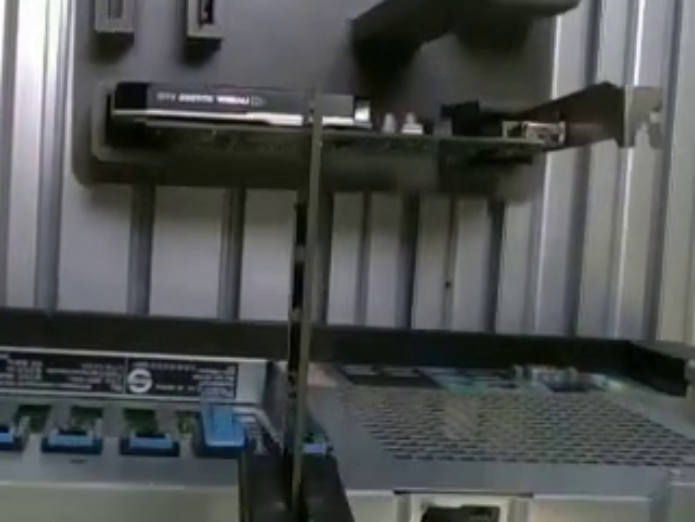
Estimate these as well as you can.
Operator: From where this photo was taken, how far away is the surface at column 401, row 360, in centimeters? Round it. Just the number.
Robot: 37
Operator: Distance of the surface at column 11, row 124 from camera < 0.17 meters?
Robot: nope
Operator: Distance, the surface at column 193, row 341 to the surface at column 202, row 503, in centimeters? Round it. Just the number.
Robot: 16
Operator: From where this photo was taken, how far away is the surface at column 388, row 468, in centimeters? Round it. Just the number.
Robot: 23
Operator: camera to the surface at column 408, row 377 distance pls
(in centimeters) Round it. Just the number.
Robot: 35
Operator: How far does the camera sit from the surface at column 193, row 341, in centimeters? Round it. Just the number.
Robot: 35
